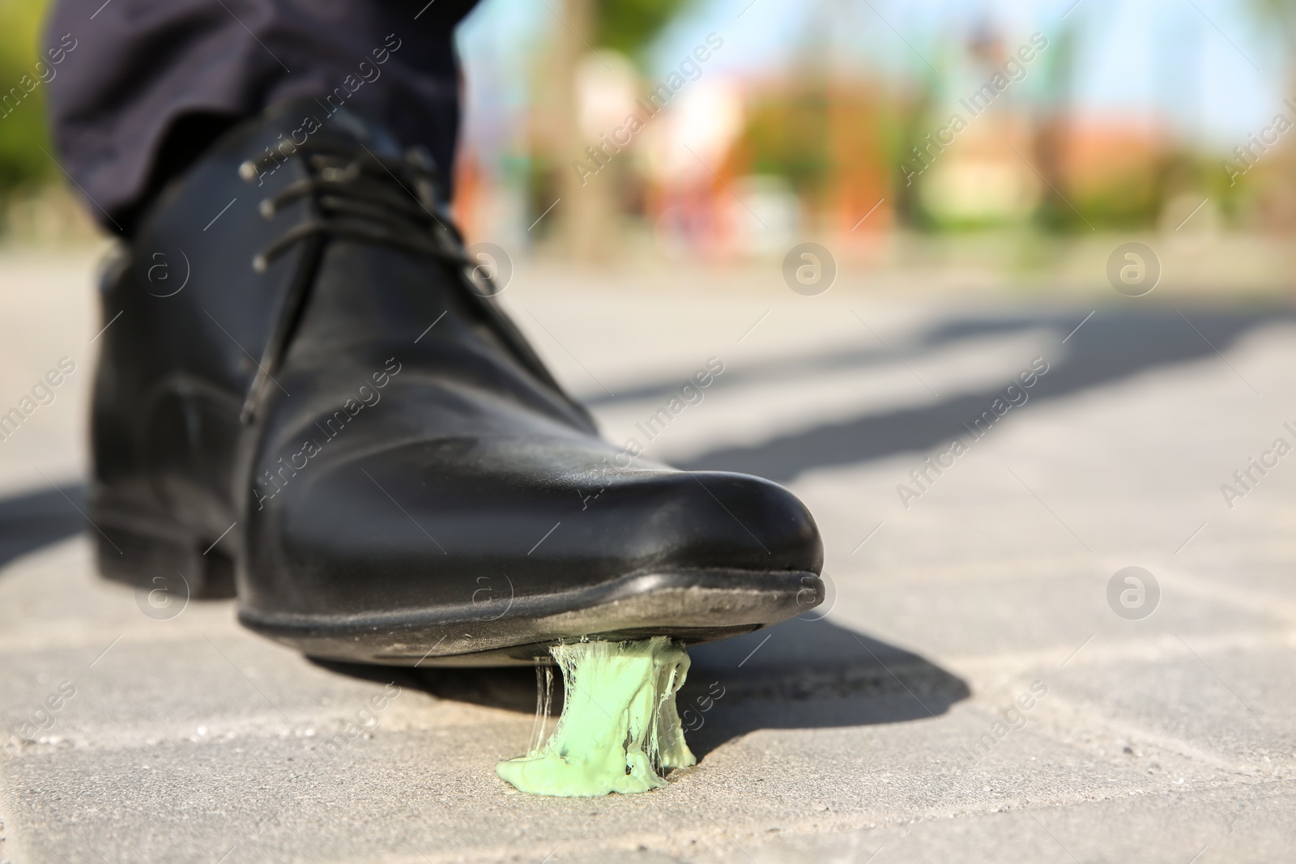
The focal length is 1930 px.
the shoe heel vs the shoe sole at [471, 622] closest: the shoe sole
the shoe sole at [471, 622] ↔ the shoe heel at [164, 559] distance: 0.241m
